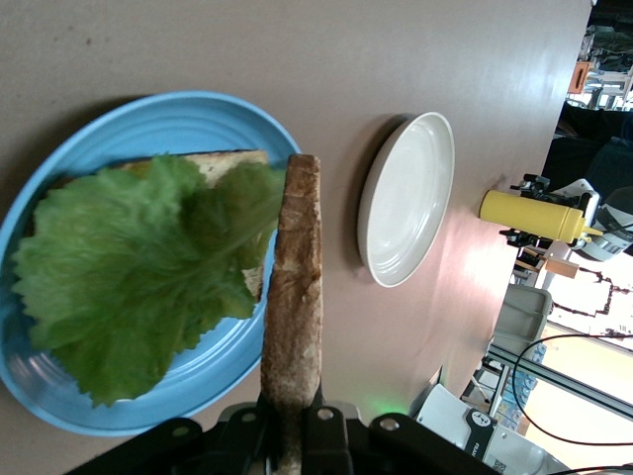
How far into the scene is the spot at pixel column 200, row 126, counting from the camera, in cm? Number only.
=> 21.5
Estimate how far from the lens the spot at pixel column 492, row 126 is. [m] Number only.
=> 0.664
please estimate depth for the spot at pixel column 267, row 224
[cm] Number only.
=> 22.3
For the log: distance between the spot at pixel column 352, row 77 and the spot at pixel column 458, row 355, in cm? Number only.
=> 92.9
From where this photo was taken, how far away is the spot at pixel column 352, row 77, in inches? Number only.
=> 12.7
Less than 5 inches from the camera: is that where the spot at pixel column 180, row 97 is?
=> nope
